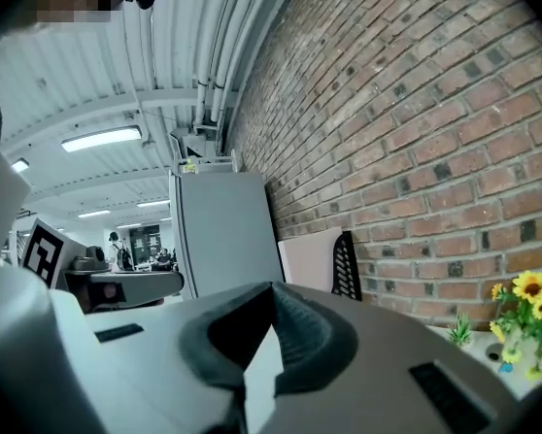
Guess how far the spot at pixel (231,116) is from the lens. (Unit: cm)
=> 164.7 centimeters
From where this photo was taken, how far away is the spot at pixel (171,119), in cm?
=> 158.2 centimeters
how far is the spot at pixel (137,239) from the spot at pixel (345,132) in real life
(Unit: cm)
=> 521.1 centimeters
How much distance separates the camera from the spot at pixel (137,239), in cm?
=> 341.7 centimeters
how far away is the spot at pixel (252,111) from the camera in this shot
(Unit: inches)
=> 41.6 inches
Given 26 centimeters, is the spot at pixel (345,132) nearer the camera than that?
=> No
